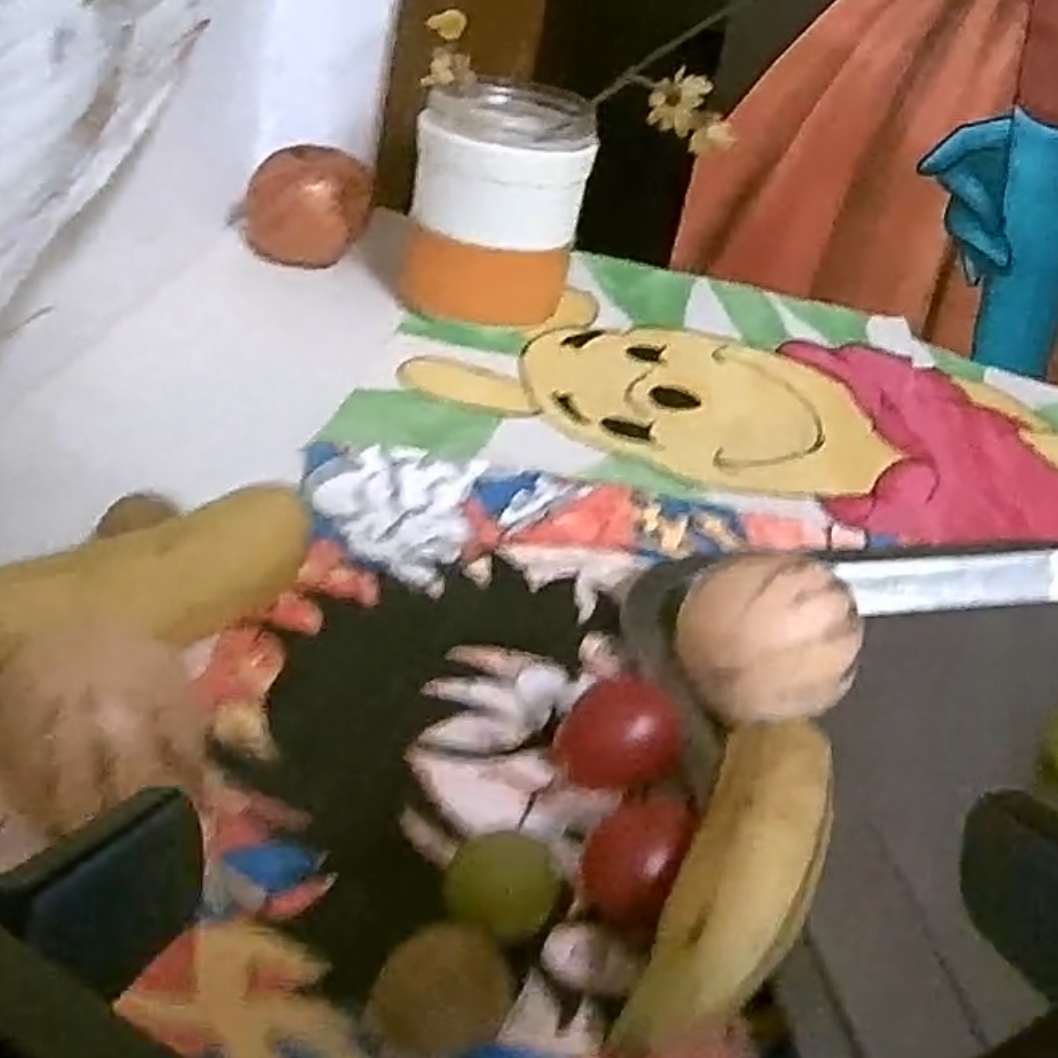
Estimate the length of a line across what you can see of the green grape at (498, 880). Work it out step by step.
Real span ≈ 2.5 cm
Endpoints: (453, 858), (554, 907)
Span in the image = √((554 - 453)² + (907 - 858)²) = 112 px
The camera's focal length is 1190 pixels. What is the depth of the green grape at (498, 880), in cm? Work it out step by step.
Depth = focal length · real span / span in the image = 1190 · 2.5 / 112 = 26.6 cm
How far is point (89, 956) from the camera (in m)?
0.103
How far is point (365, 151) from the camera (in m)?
0.631
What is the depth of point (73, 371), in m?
0.443
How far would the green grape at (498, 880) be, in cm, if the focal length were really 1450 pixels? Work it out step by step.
Depth = focal length · real span / span in the image = 1450 · 2.5 / 112 = 32.4 cm
